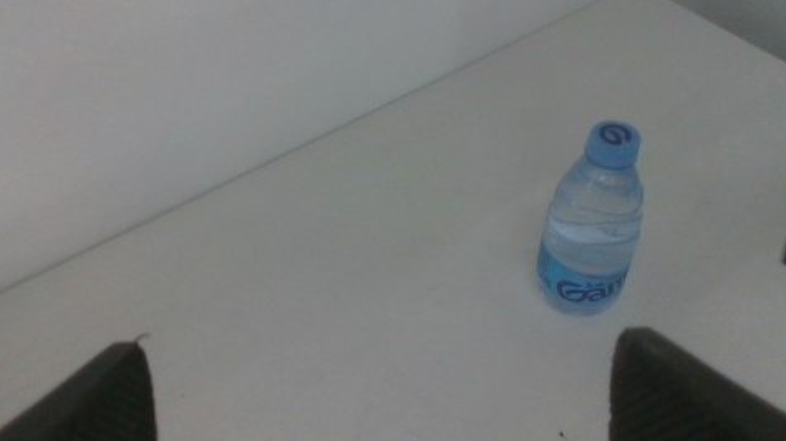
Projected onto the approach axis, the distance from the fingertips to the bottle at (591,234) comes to 35.3 cm.
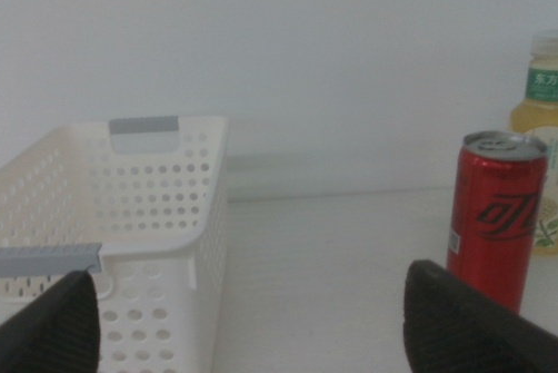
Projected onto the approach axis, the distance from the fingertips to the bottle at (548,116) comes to 31.5 cm.
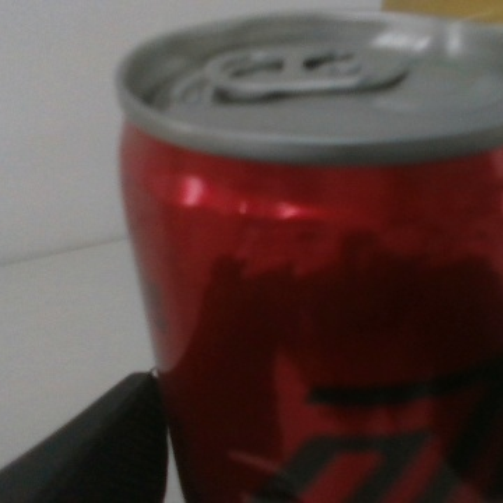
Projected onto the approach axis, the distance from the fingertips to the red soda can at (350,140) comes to 23.1 cm.
